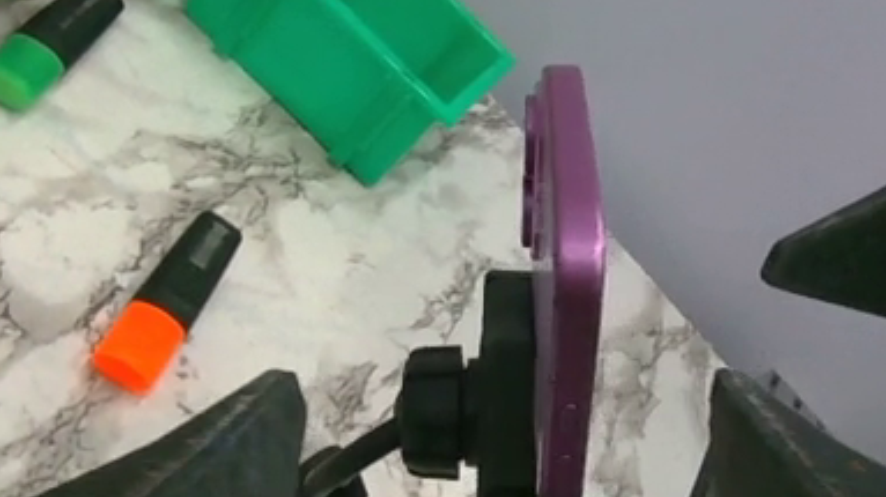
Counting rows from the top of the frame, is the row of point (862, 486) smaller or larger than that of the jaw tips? The row number is larger for point (862, 486).
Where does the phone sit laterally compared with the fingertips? 0.9 centimeters to the right, more or less.
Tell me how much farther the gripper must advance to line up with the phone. About 2.4 centimeters, forward only.
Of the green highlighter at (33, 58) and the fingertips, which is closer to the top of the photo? The green highlighter at (33, 58) is nearer the top of the photo than the fingertips.
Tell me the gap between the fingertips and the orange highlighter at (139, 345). Looks like 27.0 centimeters.
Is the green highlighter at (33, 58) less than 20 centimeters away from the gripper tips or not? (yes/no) no
